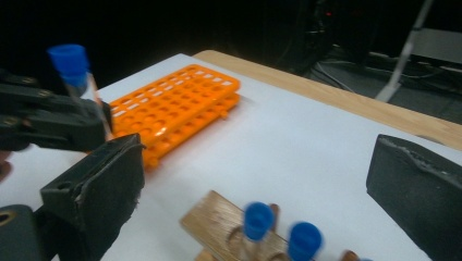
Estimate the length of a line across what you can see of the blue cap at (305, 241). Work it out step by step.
True size ≈ 1.5 cm
Opposite edges: (289, 239), (320, 244)
Apparent size = √((320 - 289)² + (244 - 239)²) = 31 px
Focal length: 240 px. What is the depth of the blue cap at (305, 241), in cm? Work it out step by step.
Distance = focal length × true size / apparent size = 240 × 1.5 / 31 = 11.6 cm
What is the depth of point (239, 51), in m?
1.651
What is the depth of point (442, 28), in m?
1.270
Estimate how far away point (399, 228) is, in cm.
23.7
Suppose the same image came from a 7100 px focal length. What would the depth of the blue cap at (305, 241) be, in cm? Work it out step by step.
Distance = focal length × true size / apparent size = 7100 × 1.5 / 31 = 343.5 cm
